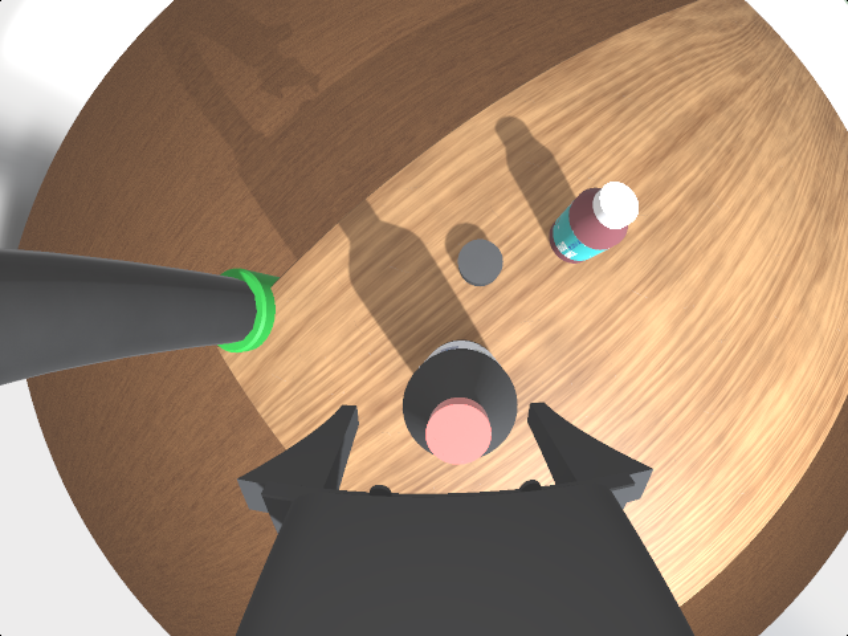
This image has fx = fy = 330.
Query: Side offset from my fingertips to the point at (656, 433)? Reply in plain English.
Result: To line the gripper up with the point at (656, 433), it needs to move 23.6 centimeters to the right.
Query: Compare the bottle located at (594, 223) and the bottle located at (460, 418): which is nearer the fingertips? Reply in plain English.
Result: Between the bottle located at (594, 223) and the bottle located at (460, 418), the closer to the fingers is the bottle located at (460, 418).
Query: Is the cylinder on the left or right of the gripper as seen in the photo? Reply in plain English.
Result: The cylinder lies to the gripper's right.
Query: How far is the fingertip position from the point at (542, 365)? Reply in plain English.
Result: From the end effector fingertips to the point at (542, 365) it is 19.4 centimeters.
Query: How far across, left or right, is the point at (508, 371) from the jaws? Reply in plain English.
Result: The arm's lateral step to align the jaws with the point at (508, 371) is 6.8 centimeters to the right.
